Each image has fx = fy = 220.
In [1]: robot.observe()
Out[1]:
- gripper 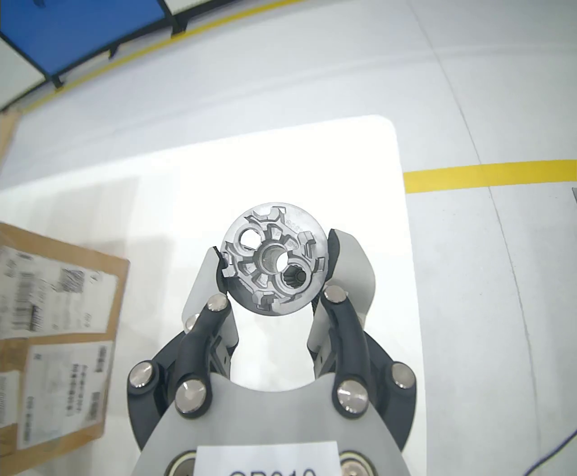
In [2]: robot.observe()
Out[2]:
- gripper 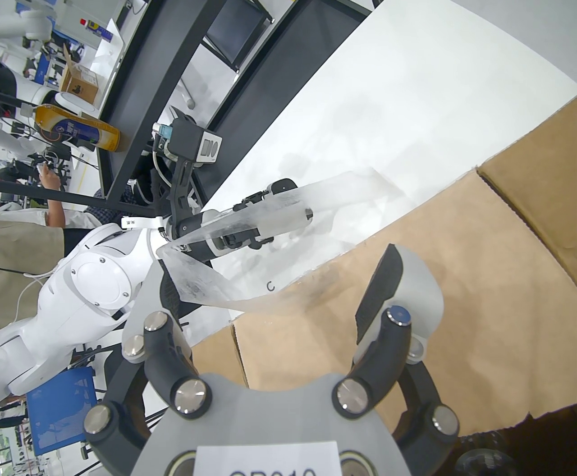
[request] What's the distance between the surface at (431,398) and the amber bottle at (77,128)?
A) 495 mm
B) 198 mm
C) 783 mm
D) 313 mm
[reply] C) 783 mm
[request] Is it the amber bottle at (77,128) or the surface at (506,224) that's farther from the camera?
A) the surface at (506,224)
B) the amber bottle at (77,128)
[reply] B) the amber bottle at (77,128)
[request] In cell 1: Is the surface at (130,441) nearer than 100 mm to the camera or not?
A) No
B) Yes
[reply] A) No
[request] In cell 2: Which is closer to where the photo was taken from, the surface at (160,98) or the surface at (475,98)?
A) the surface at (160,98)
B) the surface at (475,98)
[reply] B) the surface at (475,98)
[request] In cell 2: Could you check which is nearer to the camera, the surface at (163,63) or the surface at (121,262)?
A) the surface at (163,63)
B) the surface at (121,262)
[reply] B) the surface at (121,262)
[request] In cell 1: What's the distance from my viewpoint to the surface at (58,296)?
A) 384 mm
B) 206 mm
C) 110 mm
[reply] B) 206 mm
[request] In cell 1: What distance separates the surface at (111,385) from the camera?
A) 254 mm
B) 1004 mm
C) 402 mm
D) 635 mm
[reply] A) 254 mm
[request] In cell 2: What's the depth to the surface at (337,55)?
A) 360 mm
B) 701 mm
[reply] A) 360 mm
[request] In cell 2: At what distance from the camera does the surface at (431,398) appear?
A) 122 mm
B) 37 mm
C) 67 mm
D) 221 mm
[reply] C) 67 mm
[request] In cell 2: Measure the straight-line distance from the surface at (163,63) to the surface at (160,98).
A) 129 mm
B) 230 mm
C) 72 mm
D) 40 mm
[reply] C) 72 mm
